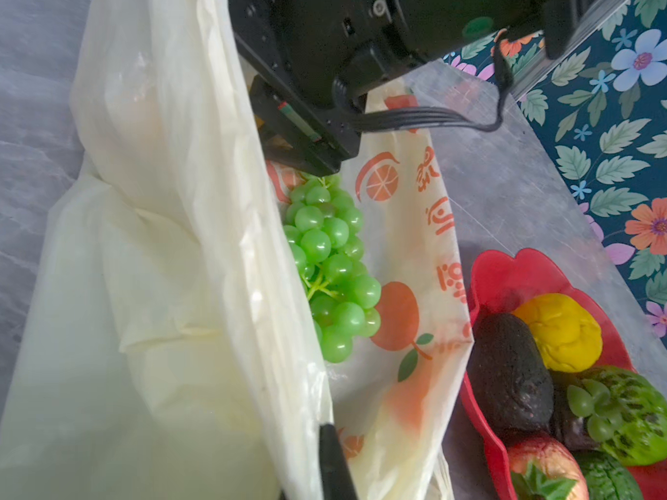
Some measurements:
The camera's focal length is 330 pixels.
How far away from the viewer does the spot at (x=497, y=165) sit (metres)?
Looks like 0.514 m.

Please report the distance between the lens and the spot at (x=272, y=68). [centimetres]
Close to 14.9 cm.

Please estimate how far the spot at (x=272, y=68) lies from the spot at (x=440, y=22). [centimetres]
About 7.2 cm.

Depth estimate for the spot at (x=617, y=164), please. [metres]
Somewhere near 0.614 m.

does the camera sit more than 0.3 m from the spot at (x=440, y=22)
no

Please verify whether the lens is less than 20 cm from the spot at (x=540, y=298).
no

